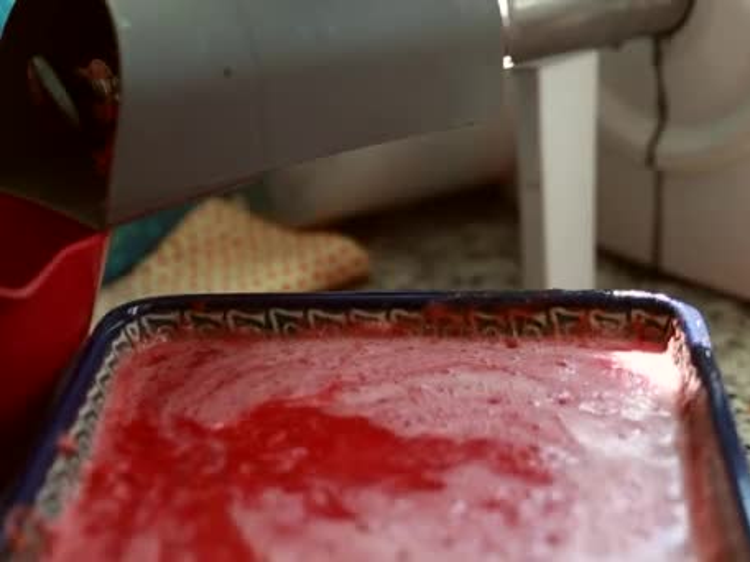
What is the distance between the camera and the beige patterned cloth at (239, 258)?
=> About 86.5 centimeters from the camera.
